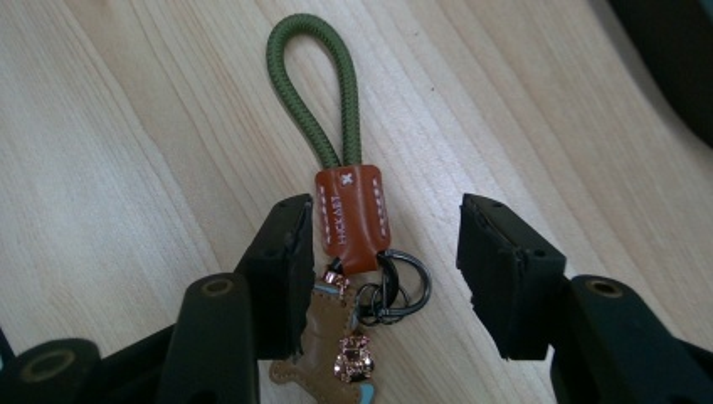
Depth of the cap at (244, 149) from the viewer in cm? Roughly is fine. I can't tell, because I don't see any cap.
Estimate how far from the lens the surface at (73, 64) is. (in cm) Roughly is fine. approx. 15 centimetres
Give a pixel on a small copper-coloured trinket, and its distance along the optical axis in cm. (353, 357), 14 centimetres
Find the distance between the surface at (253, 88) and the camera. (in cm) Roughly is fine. approx. 15 centimetres
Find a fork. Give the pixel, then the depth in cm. The camera can't see the fork from here.
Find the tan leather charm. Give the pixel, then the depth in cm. (315, 349), 14 centimetres
